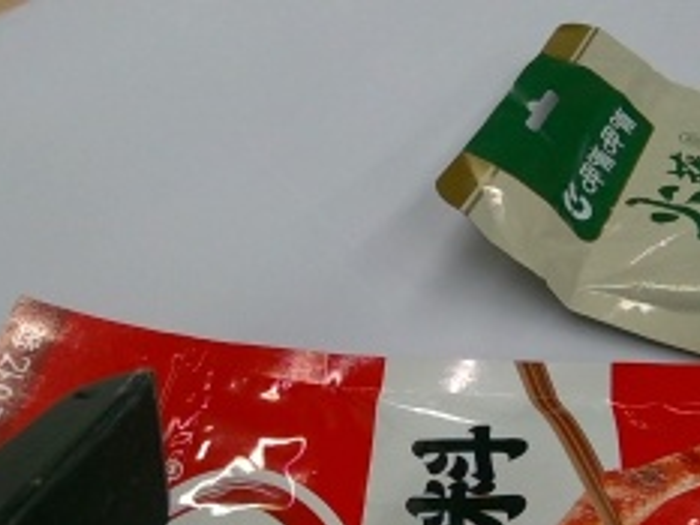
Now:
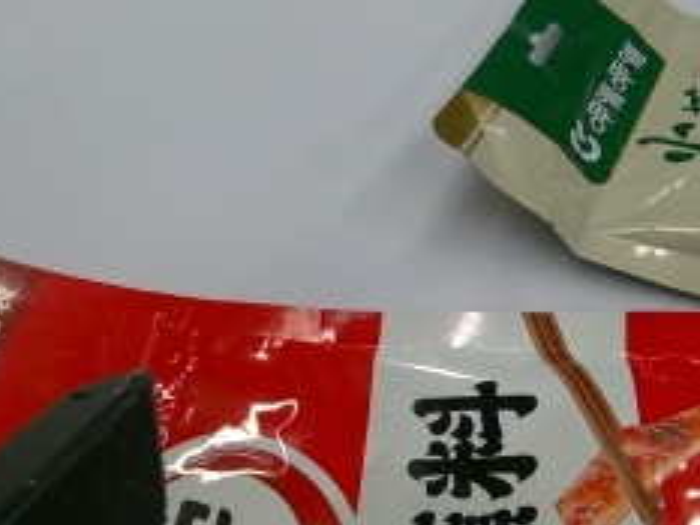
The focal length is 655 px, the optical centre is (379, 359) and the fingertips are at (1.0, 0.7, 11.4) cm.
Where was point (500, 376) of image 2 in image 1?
[493, 420]
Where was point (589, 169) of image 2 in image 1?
[579, 227]
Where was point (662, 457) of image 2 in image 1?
[641, 499]
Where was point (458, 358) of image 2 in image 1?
[454, 402]
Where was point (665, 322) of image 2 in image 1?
[648, 373]
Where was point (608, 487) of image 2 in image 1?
out of view
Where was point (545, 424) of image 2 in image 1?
[534, 466]
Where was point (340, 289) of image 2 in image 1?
[347, 336]
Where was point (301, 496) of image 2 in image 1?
out of view
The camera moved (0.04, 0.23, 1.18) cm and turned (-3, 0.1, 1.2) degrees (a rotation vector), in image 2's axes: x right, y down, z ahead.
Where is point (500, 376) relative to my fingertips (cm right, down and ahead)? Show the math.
In image 1: (493, 420)
Lens distortion: small
Without the rotation = (493, 420) rotated by (3, -0.1, -1.2) degrees = (492, 383)
Parallax in x = 492 − 500 = -8 px, too small to triangulate
Depth by eye ≈ 14.7 cm
Right of the camera = (x − centre x) × depth ÷ focal length = (500 − 379) × 14.7 ÷ 655 = 2.7 cm
Down from the camera = (y − centre y) × depth ÷ focal length = (376 − 359) × 14.7 ÷ 655 = 0.4 cm
From the fingertips = (right, down, depth) − fingertips = (2.7, 0.4, 14.7) − (1.0, 0.7, 11.4) = (1.7, -0.3, 3.3) cm
Is that point where the fingertips would close? no
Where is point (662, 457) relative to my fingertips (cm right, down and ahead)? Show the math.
In image 1: (641, 499)
Lens distortion: small
Without the rotation = (641, 499) rotated by (3, -0.1, -1.2) degrees = (640, 458)
Parallax in x = 640 − 662 = -22 px
Pixels from centre = 640 − 379 = 261 px
Depth = (focal length × move right − pixels from centre × move ahead) ÷ parallax = (655 × 0.04 − 261 × 1.18) ÷ (-22) = (26.2 − 307.98) ÷ (-22) = -281.78 ÷ (-22) = 12.8 cm
Right of the camera = (x − centre x) × depth ÷ focal length = (662 − 379) × 12.8 ÷ 655 = 5.5 cm
Down from the camera = (y − centre y) × depth ÷ focal length = (457 − 359) × 12.8 ÷ 655 = 1.9 cm
From the fingertips = (right, down, depth) − fingertips = (5.5, 1.9, 12.8) − (1.0, 0.7, 11.4) = (4.5, 1.2, 1.4) cm
Is that point where the fingertips would close? maybe
